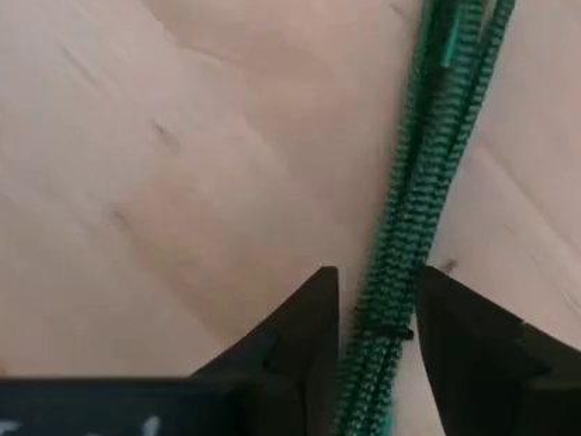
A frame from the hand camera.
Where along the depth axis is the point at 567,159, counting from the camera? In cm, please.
From the viewpoint of this photo, the point at 567,159 is 13.2 cm away.

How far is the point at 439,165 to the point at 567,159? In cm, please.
The point at 439,165 and the point at 567,159 are 4.7 cm apart.

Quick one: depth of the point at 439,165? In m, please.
Measured from the camera, the point at 439,165 is 0.121 m away.

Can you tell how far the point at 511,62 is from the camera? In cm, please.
The point at 511,62 sits 13.1 cm from the camera.

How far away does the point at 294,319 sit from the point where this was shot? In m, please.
The distance from the camera to the point at 294,319 is 0.077 m.

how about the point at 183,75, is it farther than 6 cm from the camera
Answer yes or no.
Yes

